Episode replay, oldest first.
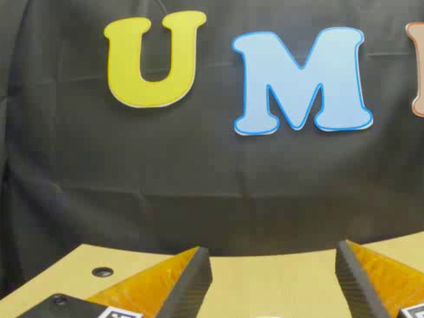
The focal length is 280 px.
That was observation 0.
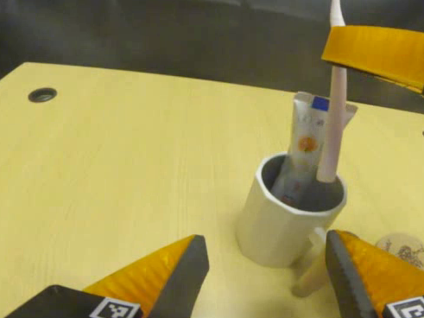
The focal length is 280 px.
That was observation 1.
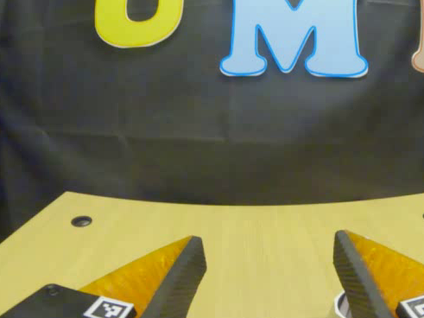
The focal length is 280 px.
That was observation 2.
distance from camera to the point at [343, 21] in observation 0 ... 65.1 cm
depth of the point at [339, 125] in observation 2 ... 67.7 cm
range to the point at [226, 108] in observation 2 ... 72.0 cm
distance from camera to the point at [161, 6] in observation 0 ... 74.1 cm
